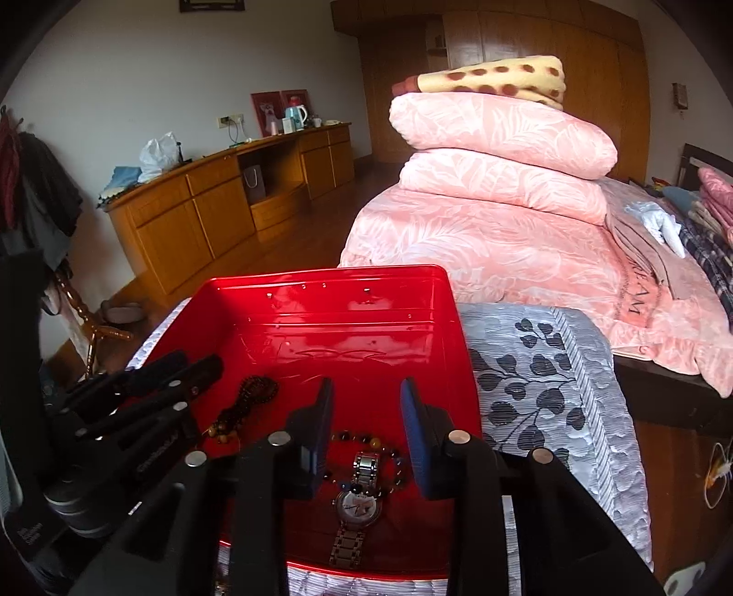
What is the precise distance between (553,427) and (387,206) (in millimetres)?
664

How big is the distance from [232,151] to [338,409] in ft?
5.76

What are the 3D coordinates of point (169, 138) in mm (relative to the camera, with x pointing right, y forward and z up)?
(-1126, 1081, 997)

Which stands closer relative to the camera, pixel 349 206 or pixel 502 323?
pixel 502 323

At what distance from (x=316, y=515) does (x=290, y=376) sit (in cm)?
13.0

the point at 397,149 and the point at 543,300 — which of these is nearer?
the point at 543,300

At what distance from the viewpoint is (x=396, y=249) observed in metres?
0.66

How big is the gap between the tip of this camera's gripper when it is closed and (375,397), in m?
0.10

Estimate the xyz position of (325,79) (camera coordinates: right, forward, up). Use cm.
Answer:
(-47.8, 239.2, 268.4)

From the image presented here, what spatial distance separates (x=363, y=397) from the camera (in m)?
0.23

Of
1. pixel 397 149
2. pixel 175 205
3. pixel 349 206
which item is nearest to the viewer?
pixel 175 205

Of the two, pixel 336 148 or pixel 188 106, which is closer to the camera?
pixel 188 106

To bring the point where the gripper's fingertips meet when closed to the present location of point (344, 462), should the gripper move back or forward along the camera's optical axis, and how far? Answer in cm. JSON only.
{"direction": "forward", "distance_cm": 5.0}

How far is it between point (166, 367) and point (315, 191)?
2.33 m

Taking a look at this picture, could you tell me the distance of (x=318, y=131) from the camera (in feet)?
6.59

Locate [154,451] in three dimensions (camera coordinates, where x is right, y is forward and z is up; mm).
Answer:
(-80, 74, -53)

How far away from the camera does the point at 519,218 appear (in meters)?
0.62

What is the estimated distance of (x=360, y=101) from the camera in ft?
10.10

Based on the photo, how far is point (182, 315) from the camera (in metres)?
0.23

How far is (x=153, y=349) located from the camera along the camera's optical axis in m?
0.19

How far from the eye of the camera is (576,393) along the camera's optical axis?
19.1 cm

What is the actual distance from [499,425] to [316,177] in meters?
2.38

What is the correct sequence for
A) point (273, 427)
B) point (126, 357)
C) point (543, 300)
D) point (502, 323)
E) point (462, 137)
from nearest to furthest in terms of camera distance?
point (273, 427)
point (502, 323)
point (543, 300)
point (462, 137)
point (126, 357)

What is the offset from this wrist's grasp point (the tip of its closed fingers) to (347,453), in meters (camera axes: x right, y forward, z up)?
(-0.015, 0.056, -0.064)

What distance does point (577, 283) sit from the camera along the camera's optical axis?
48.4 cm

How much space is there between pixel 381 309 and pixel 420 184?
24.43 inches

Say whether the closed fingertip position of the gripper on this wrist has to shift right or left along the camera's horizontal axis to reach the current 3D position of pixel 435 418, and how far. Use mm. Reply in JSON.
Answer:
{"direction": "right", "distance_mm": 23}
